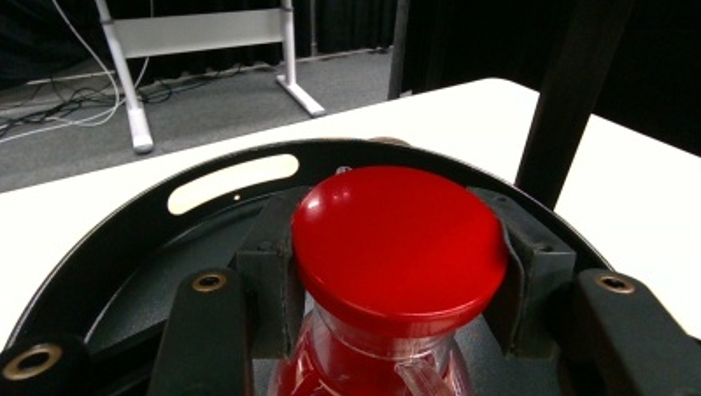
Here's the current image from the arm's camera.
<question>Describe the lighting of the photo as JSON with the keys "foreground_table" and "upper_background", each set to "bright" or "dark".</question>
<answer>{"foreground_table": "bright", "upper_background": "dark"}</answer>
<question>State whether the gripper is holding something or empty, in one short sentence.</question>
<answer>The gripper is closed around a round red lid on a clear container.</answer>
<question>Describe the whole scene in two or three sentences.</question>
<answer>A dark two-jawed gripper grasps the red top of a clear container over a round black tray with a cut-out handle. The tray sits on a white table. Behind it are a grey floor with loose cables, a white metal stand and black curtains or panels.</answer>
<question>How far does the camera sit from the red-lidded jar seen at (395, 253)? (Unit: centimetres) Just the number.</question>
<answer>8</answer>
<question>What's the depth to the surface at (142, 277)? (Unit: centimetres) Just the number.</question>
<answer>21</answer>
